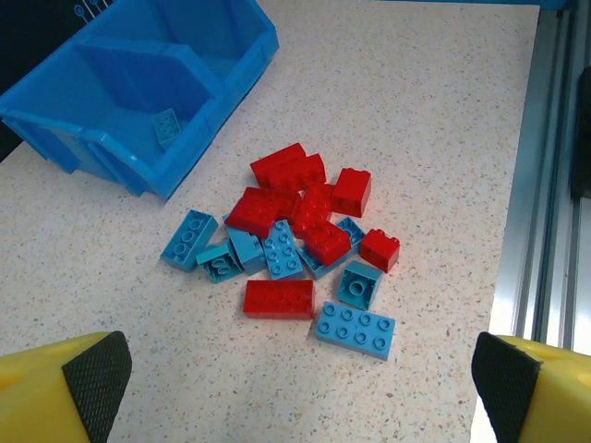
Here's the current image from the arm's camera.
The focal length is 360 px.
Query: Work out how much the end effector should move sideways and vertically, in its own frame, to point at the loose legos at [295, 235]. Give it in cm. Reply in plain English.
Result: The alignment correction needed for the loose legos at [295, 235] in the gripper's own frame is 0.6 cm to the left and 11.4 cm down.
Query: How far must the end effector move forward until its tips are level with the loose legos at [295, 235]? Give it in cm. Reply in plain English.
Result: Along the gripper's pointing direction, the loose legos at [295, 235] lies ahead of the fingertips by 26.5 cm.
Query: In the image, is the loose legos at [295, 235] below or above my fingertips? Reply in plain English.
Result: The loose legos at [295, 235] appears above the fingertips in the image.
